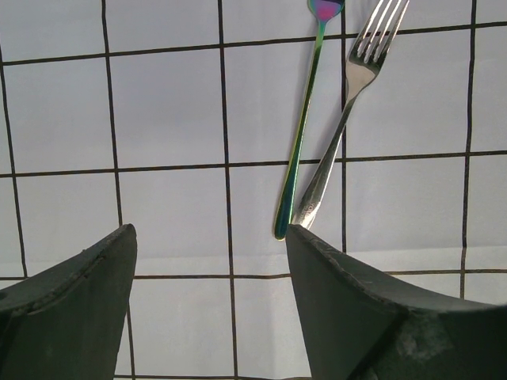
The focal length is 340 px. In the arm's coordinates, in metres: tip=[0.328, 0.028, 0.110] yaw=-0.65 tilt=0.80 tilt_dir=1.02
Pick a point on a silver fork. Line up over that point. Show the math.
Silver fork: at (370, 49)
Spot straight below the gripper: (226, 203)
Error right in the image ≈ 0.097 m
Error up in the image ≈ 0.105 m
Image right, in the arm's axes = (cos(yaw), sin(yaw)) = (cos(-0.65), sin(-0.65)) = (0.796, -0.605)
Image up, in the arm's axes = (-sin(yaw), cos(yaw)) = (0.605, 0.796)
Move = error right × image right + error up × image up = 0.097 × (0.796, -0.605) + 0.105 × (0.605, 0.796) = (0.141, 0.025) m
New position = tip + move = (0.328, 0.028) + (0.141, 0.025) = (0.469, 0.053) m
Length of the move = √(0.141² + 0.025²) = 0.143 m
Already lined up (within 0.02 m)? 0.143 ≥ 0.02, so no
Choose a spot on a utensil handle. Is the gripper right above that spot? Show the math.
Utensil handle: at (283, 213)
Spot straight below the gripper: (226, 203)
Error right in the image ≈ 0.042 m
Error up in the image ≈ -0.007 m
Image right, in the arm's axes = (cos(yaw), sin(yaw)) = (cos(-0.65), sin(-0.65)) = (0.796, -0.605)
Image up, in the arm's axes = (-sin(yaw), cos(yaw)) = (0.605, 0.796)
Move = error right × image right + error up × image up = 0.042 × (0.796, -0.605) + (-0.007) × (0.605, 0.796) = (0.029, -0.031) m
New position = tip + move = (0.328, 0.028) + (0.029, -0.031) = (0.357, -0.003) m
Length of the move = √(0.029² + (-0.031)²) = 0.042 m
Lined up (within 0.02 m)? 0.042 ≥ 0.02, so no
